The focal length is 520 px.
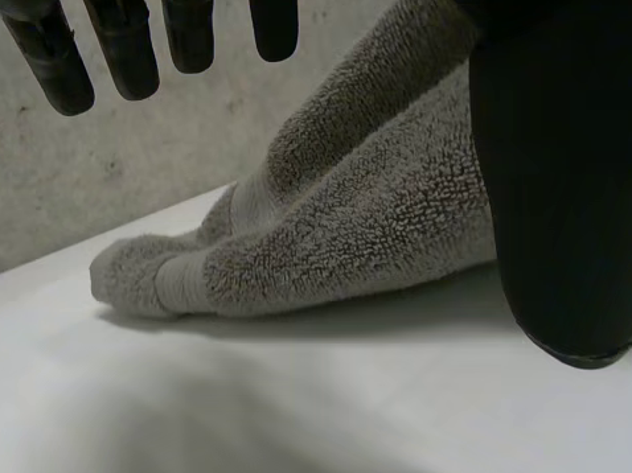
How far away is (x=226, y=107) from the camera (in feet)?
2.492

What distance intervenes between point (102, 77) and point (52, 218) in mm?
187

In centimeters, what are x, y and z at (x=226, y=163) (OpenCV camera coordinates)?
(-13.3, -10.9, 76.6)

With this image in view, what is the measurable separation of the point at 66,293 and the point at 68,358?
0.136 metres

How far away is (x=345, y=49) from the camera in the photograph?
908 mm

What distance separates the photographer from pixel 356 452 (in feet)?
0.613

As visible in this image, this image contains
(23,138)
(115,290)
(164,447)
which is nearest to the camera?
(164,447)

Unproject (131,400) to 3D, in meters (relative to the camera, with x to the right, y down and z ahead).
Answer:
(-0.090, 0.081, 0.248)

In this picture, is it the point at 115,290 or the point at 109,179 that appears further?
the point at 109,179

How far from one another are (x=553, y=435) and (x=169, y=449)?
144 mm

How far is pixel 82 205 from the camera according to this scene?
2.067ft

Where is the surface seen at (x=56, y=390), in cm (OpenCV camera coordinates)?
(-14.0, 8.3, 27.1)

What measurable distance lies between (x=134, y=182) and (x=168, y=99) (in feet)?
0.408

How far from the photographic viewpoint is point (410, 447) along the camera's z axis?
0.604 feet

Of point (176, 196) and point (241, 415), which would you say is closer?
point (241, 415)

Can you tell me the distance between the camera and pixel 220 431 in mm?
213

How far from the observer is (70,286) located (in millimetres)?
448

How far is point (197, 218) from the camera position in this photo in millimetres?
595

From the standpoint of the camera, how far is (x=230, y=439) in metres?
0.207

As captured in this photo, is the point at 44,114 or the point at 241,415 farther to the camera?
the point at 44,114

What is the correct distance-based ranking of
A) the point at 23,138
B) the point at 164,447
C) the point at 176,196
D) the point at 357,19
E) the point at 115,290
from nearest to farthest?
1. the point at 164,447
2. the point at 115,290
3. the point at 23,138
4. the point at 176,196
5. the point at 357,19

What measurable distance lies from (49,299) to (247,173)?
41.3cm
